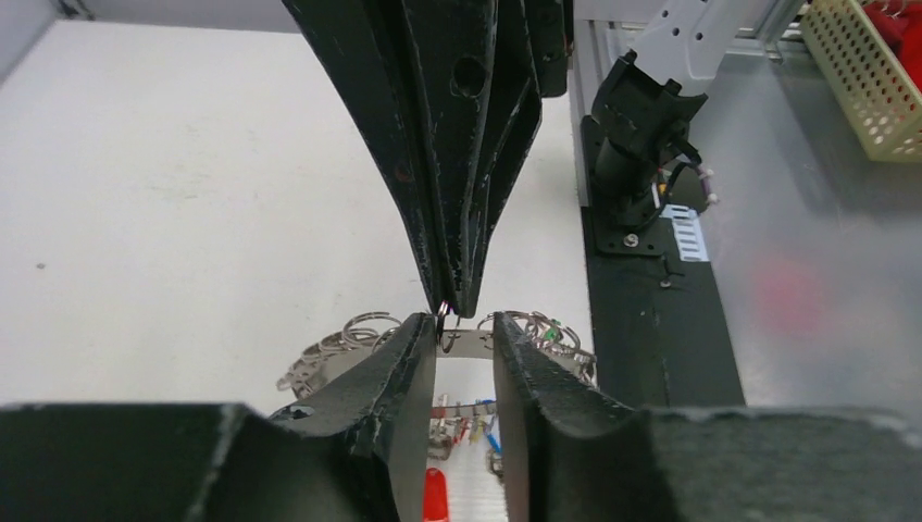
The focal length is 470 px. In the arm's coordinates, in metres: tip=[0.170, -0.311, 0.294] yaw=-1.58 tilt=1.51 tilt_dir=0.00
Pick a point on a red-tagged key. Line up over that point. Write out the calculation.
Red-tagged key: pixel (436, 488)
Going straight down, the gripper lands at: (487, 489)
Error right in the image: about -0.039 m
Error up in the image: about 0.001 m
Image right, in the arm's axes = (cos(yaw), sin(yaw)) = (cos(-1.58), sin(-1.58)) = (-0.009, -1.000)
Image up, in the arm's axes = (-sin(yaw), cos(yaw)) = (1.000, -0.009)
Move = error right * image right + error up * image up = -0.039 * (-0.009, -1.000) + 0.001 * (1.000, -0.009) = (0.001, 0.039) m
New position = tip + move = (0.170, -0.311) + (0.001, 0.039) = (0.171, -0.272) m
Distance to move = sqrt(0.001^2 + 0.039^2) = 0.039 m
Lined up before moving (within 0.02 m)? 0.039 >= 0.02, so no
